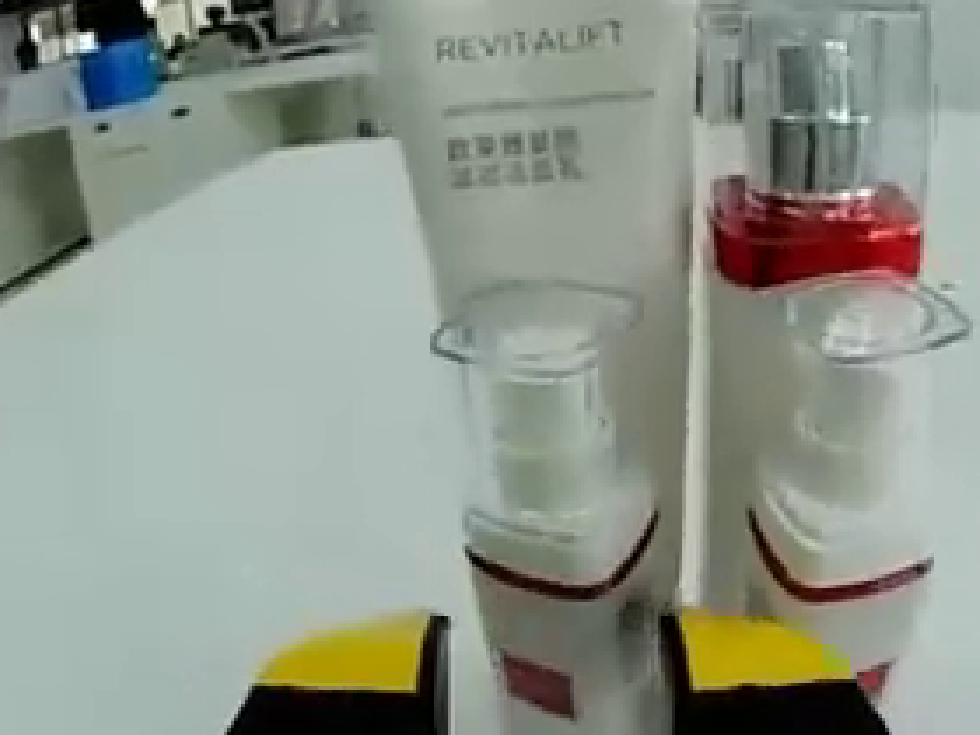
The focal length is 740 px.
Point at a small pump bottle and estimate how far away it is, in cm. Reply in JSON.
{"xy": [561, 516], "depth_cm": 10.7}
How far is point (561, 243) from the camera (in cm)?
12.2
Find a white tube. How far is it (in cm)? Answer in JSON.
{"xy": [530, 8], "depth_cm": 11.3}
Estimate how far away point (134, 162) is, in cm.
246.3
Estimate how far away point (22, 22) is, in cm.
442.5
